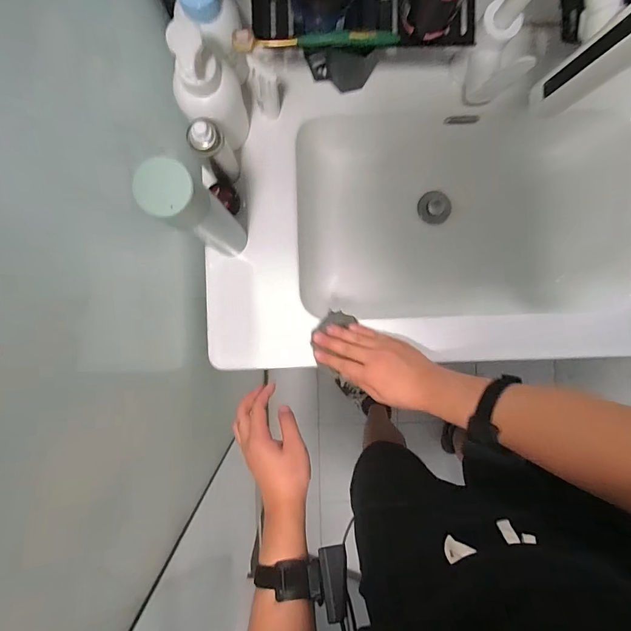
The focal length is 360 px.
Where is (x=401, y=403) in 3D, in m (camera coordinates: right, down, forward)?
(0.117, 0.119, 0.494)

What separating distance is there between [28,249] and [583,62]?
559mm

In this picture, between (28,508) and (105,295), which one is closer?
(28,508)

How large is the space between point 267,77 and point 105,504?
0.550m

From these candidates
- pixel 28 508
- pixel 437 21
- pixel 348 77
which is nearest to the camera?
pixel 28 508

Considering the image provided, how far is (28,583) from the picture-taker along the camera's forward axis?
1.120ft

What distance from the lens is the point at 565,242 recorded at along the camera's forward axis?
62.8 centimetres

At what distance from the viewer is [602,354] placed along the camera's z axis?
0.607 meters

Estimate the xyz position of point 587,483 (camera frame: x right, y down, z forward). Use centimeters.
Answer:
(25.3, 15.7, 33.8)

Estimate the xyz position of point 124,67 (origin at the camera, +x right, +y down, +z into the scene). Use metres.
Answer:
(-0.232, -0.300, 0.440)

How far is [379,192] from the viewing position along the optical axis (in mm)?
676

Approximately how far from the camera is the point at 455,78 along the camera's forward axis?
550 mm

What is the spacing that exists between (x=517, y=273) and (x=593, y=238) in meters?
0.125

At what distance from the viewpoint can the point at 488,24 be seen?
44.8cm

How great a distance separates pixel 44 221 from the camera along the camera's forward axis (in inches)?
15.83

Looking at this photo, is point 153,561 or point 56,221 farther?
point 153,561

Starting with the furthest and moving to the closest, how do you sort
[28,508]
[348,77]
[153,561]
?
[348,77] → [153,561] → [28,508]

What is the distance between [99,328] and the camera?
0.465 metres

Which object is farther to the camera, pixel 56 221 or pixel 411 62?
pixel 411 62

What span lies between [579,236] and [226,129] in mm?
587

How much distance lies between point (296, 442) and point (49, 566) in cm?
28.0

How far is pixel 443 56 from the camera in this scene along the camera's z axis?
0.533 metres

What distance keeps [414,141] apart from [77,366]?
0.610 metres
